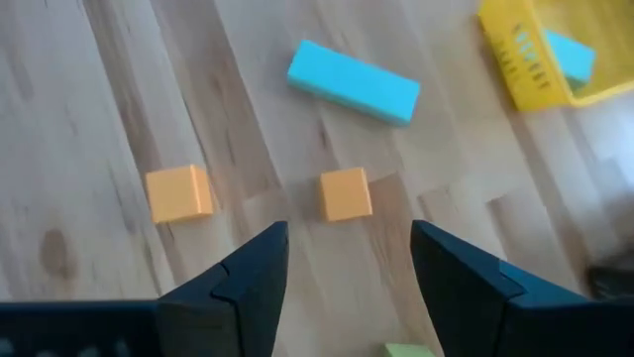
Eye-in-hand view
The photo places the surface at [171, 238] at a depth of 21.3 cm.
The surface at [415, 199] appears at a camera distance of 23.1 cm.
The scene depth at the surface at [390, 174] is 23.1 cm.
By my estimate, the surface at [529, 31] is 20.0 cm from the camera.
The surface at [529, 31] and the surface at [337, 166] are 14.9 cm apart.
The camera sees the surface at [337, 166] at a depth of 22.9 cm.
